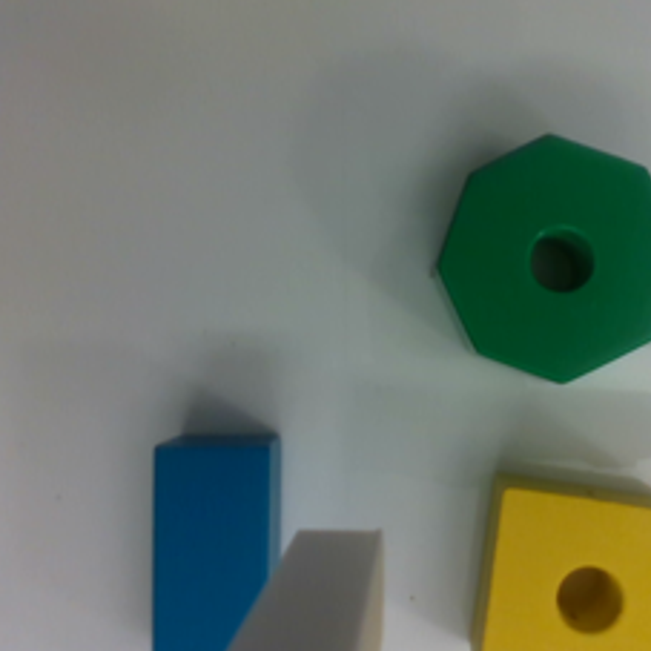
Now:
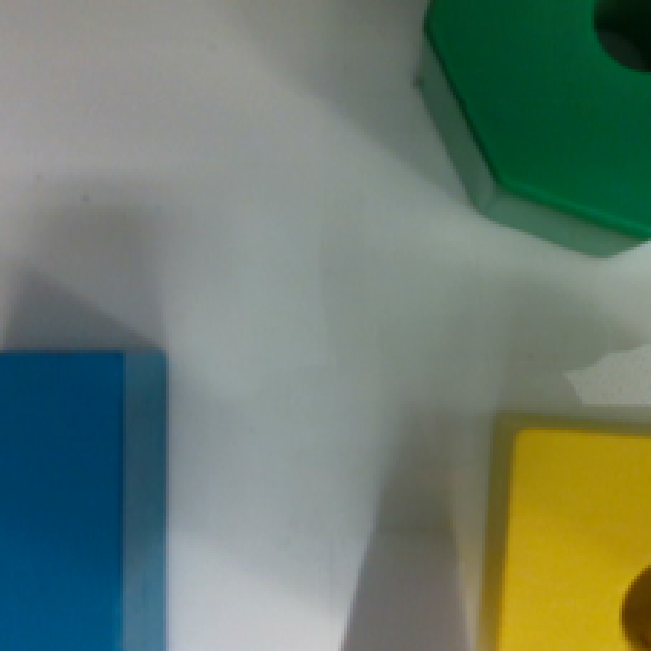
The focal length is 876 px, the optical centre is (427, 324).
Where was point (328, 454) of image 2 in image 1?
[377, 499]
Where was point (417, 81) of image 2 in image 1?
[431, 274]
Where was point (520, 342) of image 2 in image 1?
[494, 431]
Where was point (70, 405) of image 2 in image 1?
[240, 475]
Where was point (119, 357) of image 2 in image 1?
[266, 447]
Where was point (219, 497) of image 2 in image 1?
[311, 525]
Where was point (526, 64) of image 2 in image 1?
[493, 288]
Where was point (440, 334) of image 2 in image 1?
[445, 425]
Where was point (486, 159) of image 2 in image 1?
[471, 339]
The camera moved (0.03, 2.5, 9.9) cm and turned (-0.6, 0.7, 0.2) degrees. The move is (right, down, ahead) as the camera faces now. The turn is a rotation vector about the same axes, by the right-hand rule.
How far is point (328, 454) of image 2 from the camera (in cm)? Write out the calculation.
Match in image 1: (377, 499)
Lens distortion: small
With the camera's turn undone = (377, 499) rotated by (0.6, -0.7, -0.2) degrees = (367, 490)
Shift in x = 367 − 328 = 39 px
Pixels from centre = 367 − 427 = -60 px
Depth = (focal length × move right − pixels from centre × move ahead) ÷ shift = (876 × 0.03 − (-60) × 9.9) ÷ 39 = (26.28 − (-594)) ÷ 39 = 620.28 ÷ 39 = 15.9 cm
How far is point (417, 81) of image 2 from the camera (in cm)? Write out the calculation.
Match in image 1: (431, 274)
Lens distortion: small
With the camera's turn undone = (431, 274) rotated by (0.6, -0.7, -0.2) degrees = (420, 265)
Shift in y = 265 − 81 = 184 px
Pixels from centre = 265 − 324 = -59 px
Depth = (focal length × move down − pixels from centre × move ahead) ÷ shift = (876 × 2.5 − (-59) × 9.9) ÷ 184 = (2190 − (-584.1)) ÷ 184 = 2774.1 ÷ 184 = 15.1 cm
